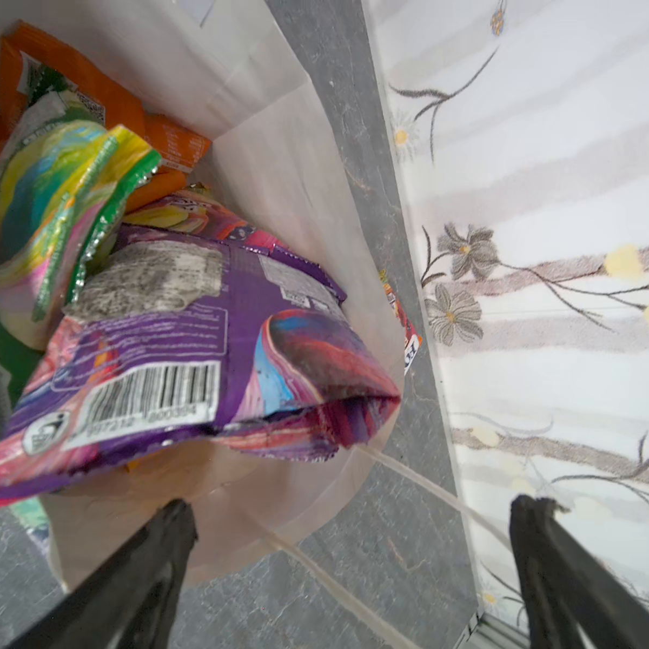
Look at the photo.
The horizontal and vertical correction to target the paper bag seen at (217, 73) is 0.07 metres to the left and 0.11 metres up.
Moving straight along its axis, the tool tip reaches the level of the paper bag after 0.17 metres.
